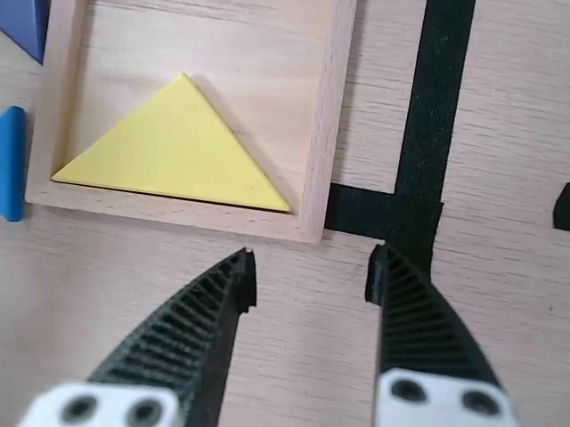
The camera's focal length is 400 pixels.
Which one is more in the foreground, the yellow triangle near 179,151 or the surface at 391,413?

The surface at 391,413 is nearer.

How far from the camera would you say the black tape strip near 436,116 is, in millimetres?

Its depth is about 161 millimetres.

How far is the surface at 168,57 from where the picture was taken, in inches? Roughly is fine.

About 7 inches.

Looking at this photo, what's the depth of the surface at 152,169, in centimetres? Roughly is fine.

Roughly 16 centimetres.

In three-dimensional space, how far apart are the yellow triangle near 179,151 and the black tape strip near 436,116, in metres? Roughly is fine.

Best guess: 0.10 metres.

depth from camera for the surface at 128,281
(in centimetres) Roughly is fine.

Roughly 17 centimetres.

